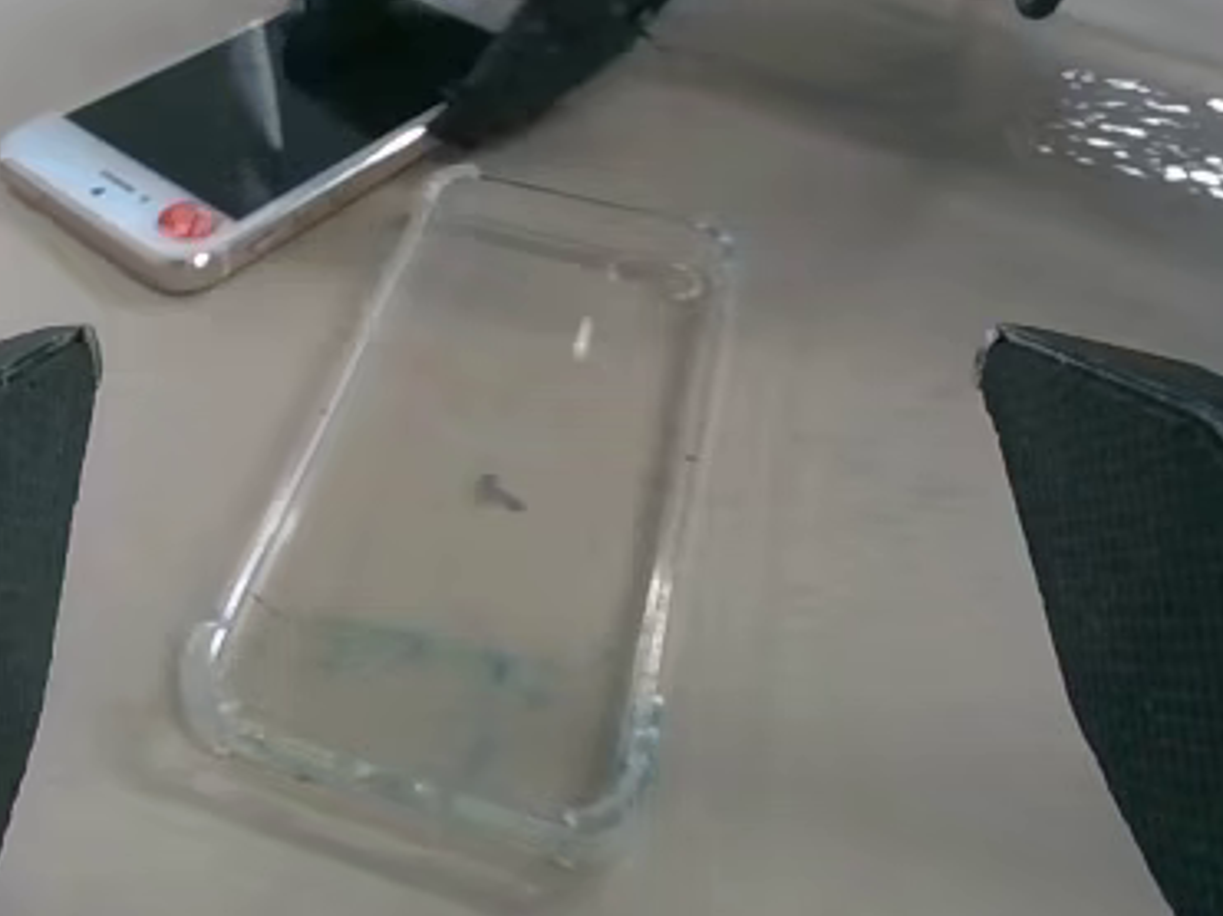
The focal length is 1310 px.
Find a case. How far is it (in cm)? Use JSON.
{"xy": [433, 644], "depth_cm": 17.3}
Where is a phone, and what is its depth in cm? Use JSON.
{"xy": [212, 159], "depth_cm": 24.3}
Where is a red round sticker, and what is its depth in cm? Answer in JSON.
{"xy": [182, 219], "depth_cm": 22.7}
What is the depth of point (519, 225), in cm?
24.3
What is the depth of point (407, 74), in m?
0.27
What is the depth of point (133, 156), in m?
0.24
